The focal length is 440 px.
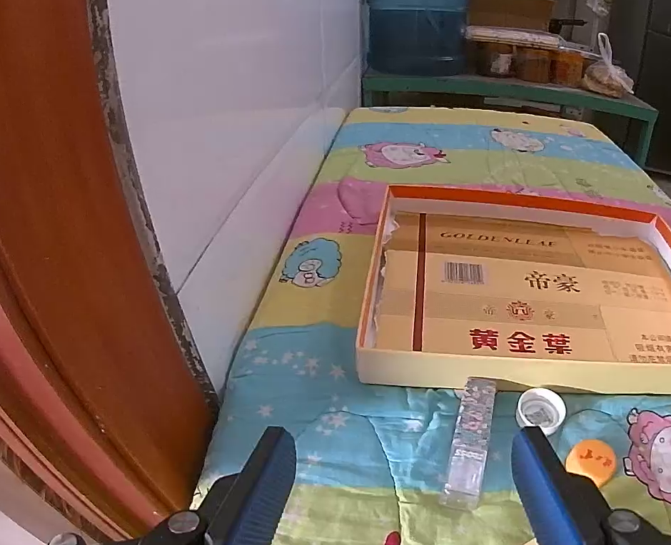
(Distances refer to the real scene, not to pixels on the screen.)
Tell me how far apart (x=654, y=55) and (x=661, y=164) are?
1.992ft

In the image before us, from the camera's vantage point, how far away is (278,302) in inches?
13.79

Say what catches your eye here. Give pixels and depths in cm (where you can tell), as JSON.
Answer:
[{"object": "orange cap", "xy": [591, 458], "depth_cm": 20.0}, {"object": "shallow orange-rimmed box tray", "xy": [554, 379], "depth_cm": 24.4}, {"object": "clear glitter stick", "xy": [470, 441]}]

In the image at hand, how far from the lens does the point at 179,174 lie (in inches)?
9.40

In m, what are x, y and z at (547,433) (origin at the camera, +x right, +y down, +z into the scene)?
(0.125, 0.095, 0.226)

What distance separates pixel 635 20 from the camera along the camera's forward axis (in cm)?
145.6

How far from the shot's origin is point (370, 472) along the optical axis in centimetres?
22.4

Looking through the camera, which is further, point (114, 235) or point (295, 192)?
point (295, 192)

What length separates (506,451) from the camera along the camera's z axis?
22.5 centimetres

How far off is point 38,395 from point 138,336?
63mm

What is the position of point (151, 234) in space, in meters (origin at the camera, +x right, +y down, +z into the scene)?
(-0.097, -0.022, 0.216)

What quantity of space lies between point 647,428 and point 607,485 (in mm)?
57

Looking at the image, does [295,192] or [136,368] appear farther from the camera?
[295,192]

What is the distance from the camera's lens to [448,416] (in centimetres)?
24.9

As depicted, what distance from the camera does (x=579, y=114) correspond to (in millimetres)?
1968

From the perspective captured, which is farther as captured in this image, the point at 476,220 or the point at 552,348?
the point at 476,220

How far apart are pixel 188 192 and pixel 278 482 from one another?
194 millimetres

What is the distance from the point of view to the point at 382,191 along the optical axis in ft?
1.634
